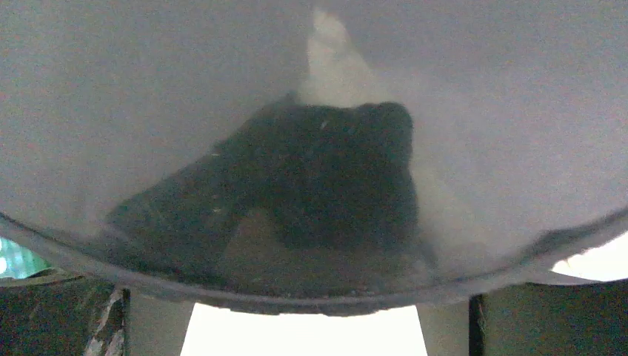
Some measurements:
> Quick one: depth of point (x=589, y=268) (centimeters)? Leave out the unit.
31.4
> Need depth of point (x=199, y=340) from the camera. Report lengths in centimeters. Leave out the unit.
31.6
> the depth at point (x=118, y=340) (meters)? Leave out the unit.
0.080
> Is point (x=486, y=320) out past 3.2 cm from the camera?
yes
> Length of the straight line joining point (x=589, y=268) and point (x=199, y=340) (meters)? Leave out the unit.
0.393
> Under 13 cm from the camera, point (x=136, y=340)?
yes
